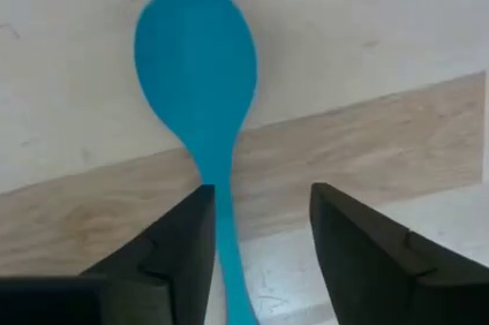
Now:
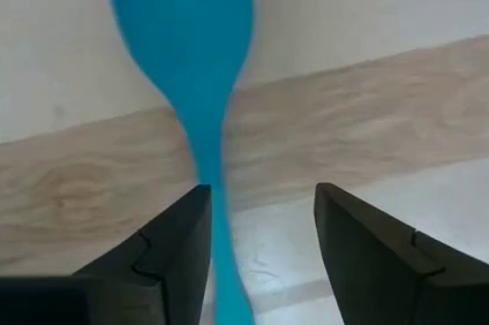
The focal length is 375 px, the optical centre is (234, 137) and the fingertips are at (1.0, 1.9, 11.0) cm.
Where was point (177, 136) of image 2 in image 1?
[191, 174]
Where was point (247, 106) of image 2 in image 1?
[252, 146]
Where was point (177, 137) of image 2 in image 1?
[191, 175]
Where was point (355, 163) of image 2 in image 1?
[353, 192]
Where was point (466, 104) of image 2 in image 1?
[450, 137]
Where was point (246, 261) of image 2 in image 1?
[255, 287]
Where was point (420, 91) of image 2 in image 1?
[407, 127]
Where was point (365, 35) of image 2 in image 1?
[354, 80]
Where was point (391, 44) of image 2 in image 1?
[378, 87]
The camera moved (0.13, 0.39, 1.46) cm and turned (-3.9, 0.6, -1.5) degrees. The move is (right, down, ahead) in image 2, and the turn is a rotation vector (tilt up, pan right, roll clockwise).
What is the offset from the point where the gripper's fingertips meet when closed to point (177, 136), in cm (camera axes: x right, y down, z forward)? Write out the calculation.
Match in image 1: (191, 174)
Lens distortion: small
With the camera's turn undone = (191, 174) rotated by (3.9, -0.6, 1.5) degrees = (187, 147)
Disparity in y = 147 − 136 = 11 px
Pixels from centre = 147 − 137 = 10 px
Depth = (focal length × move down − pixels from centre × move ahead) ÷ disparity = (375 × 0.39 − 10 × 1.46) ÷ 11 = (146.25 − 14.6) ÷ 11 = 131.65 ÷ 11 = 12.0 cm
Right of the camera = (x − centre x) × depth ÷ focal length = (177 − 234) × 12.0 ÷ 375 = -1.8 cm
Down from the camera = (y − centre y) × depth ÷ focal length = (136 − 137) × 12.0 ÷ 375 = 0.0 cm
Offset = (right, down, depth) − fingertips = (-1.8, 0.0, 12.0) − (1.0, 1.9, 11.0) = (-2.8, -1.9, 1.0) cm
If I closed now, would that point be between the fingertips? no
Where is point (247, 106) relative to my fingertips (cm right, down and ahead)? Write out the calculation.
Match in image 1: (252, 146)
Lens distortion: small
With the camera's turn undone = (252, 146) rotated by (3.9, -0.6, 1.5) degrees = (248, 121)
Disparity in y = 121 − 106 = 15 px
Pixels from centre = 121 − 137 = -16 px
Depth = (focal length × move down − pixels from centre × move ahead) ÷ disparity = (375 × 0.39 − (-16) × 1.46) ÷ 15 = (146.25 − (-23.36)) ÷ 15 = 169.61 ÷ 15 = 11.3 cm
Right of the camera = (x − centre x) × depth ÷ focal length = (247 − 234) × 11.3 ÷ 375 = 0.4 cm
Down from the camera = (y − centre y) × depth ÷ focal length = (106 − 137) × 11.3 ÷ 375 = -0.9 cm
Offset = (right, down, depth) − fingertips = (0.4, -0.9, 11.3) − (1.0, 1.9, 11.0) = (-0.6, -2.8, 0.3) cm
If I closed now, would that point be between the fingertips? no
